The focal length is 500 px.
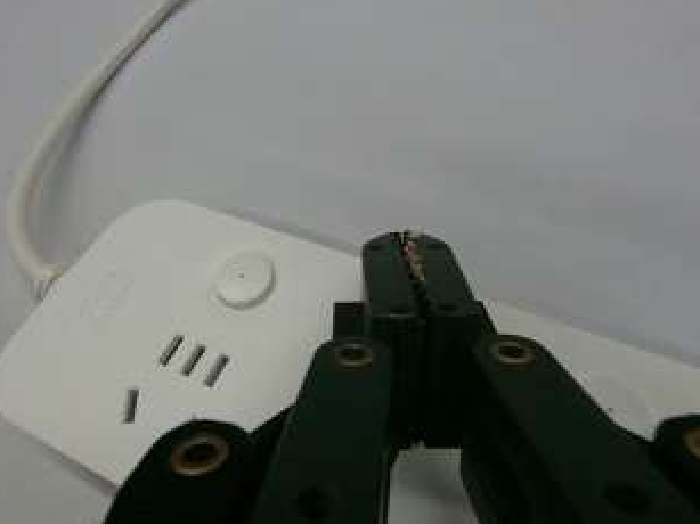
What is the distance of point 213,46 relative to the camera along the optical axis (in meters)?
0.242

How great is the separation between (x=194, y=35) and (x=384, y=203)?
0.152 m

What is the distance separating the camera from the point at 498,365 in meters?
0.069

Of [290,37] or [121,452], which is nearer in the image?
[121,452]

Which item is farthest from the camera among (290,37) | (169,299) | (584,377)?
(290,37)

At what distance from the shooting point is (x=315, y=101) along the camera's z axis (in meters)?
0.209

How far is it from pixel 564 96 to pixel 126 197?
174 millimetres

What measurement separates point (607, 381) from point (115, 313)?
0.110 metres

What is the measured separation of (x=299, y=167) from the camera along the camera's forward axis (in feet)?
0.612

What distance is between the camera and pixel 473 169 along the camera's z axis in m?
0.177

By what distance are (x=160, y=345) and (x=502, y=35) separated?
0.199 m

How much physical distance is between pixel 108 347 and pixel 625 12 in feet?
0.825

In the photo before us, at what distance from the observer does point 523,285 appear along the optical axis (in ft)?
0.484

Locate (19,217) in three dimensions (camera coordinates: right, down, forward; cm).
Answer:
(-10.6, -1.4, 16.1)

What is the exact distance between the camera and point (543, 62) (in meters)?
0.208

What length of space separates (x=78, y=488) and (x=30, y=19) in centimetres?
27.4

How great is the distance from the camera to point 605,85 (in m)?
0.196

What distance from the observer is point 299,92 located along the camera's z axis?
0.700ft

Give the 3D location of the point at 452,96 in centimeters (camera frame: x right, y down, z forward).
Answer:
(4.2, -6.8, 20.2)

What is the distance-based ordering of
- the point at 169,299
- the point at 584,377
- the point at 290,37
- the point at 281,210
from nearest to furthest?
1. the point at 584,377
2. the point at 169,299
3. the point at 281,210
4. the point at 290,37

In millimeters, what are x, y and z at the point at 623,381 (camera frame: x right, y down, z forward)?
(54, 24, 96)

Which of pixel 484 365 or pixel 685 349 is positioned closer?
pixel 484 365

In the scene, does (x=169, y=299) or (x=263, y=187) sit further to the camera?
(x=263, y=187)
